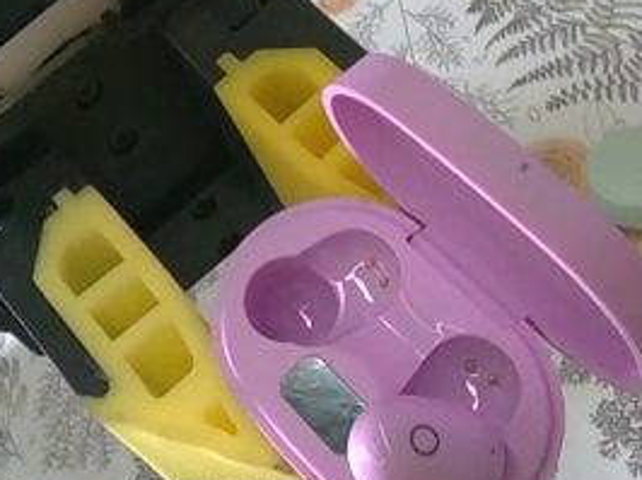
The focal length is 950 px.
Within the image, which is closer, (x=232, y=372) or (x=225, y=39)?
(x=232, y=372)

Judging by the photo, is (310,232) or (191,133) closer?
(310,232)

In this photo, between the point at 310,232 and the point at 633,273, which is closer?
the point at 633,273

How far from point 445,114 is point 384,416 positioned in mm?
45

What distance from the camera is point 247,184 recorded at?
21.8cm

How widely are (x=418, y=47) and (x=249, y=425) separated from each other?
37.4 cm

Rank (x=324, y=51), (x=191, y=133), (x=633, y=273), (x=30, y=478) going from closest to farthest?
1. (x=633, y=273)
2. (x=324, y=51)
3. (x=191, y=133)
4. (x=30, y=478)

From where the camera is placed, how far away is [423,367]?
0.476 ft

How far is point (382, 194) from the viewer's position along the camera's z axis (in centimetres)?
16.5

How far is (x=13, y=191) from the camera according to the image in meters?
0.17

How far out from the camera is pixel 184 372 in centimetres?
16.2

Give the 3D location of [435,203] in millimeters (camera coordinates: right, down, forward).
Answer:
(17, -6, 148)

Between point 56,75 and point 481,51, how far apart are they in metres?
0.33

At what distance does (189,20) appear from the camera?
0.18 m

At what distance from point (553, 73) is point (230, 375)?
1.149 ft

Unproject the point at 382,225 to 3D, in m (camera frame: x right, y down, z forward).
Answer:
(0.009, -0.002, 0.152)

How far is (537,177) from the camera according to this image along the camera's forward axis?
115mm

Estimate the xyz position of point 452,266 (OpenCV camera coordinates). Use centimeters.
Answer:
(2.0, 0.4, 14.8)

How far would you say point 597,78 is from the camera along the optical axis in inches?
17.75

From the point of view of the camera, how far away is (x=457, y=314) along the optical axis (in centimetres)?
14.5

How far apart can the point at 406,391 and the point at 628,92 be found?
13.16 inches

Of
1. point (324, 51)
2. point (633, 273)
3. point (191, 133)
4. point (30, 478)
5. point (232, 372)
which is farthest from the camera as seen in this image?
point (30, 478)

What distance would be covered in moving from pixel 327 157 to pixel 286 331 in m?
0.03
